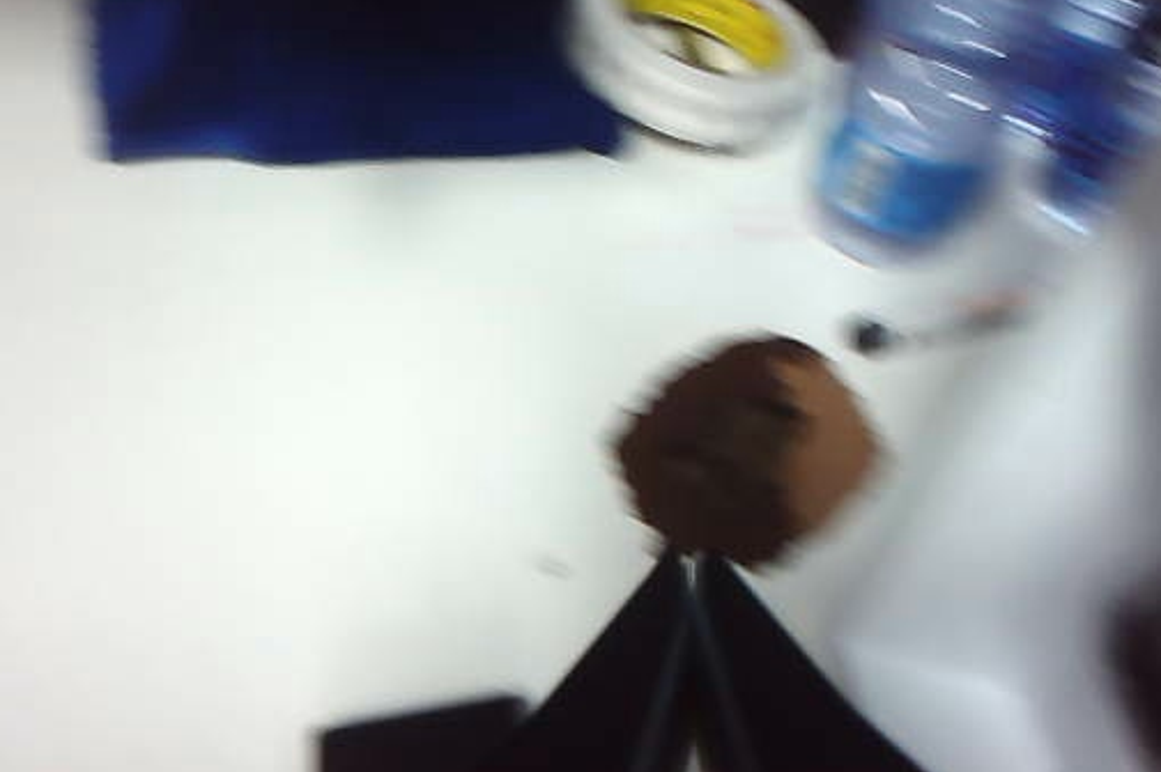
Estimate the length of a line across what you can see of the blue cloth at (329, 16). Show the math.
Real span ≈ 20.3 cm
Edges: (95, 16), (562, 16)
Span in pixels = 562 - 95 = 467 px
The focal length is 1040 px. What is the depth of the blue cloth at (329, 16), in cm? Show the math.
Distance from the camera = focal length × real span / span in pixels = 1040 × 20.3 / 467 = 45.2 cm
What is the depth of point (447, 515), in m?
0.32
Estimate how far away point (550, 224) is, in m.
0.41
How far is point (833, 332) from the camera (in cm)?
39.4
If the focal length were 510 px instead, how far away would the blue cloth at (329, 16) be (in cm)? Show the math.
Distance from the camera = focal length × real span / span in pixels = 510 × 20.3 / 467 = 22.2 cm
